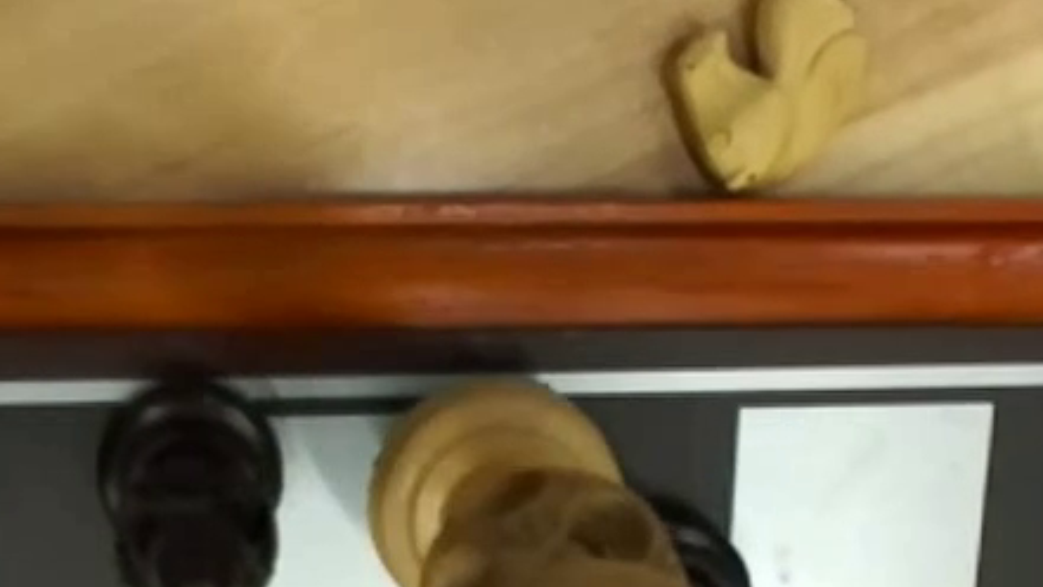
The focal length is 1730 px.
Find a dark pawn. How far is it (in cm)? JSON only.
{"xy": [190, 502], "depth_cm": 21.5}
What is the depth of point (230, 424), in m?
0.253
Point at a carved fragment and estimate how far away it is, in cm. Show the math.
Position in the image: (774, 79)
Opposite edges: (687, 146), (857, 25)
Span in the image = √((857 - 687)² + (146 - 25)²) = 209 px
Real span ≈ 3.1 cm
Distance = focal length · real span / span in the image = 1730 · 3.1 / 209 = 25.7 cm
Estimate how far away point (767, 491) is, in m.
0.272
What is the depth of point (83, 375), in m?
0.261
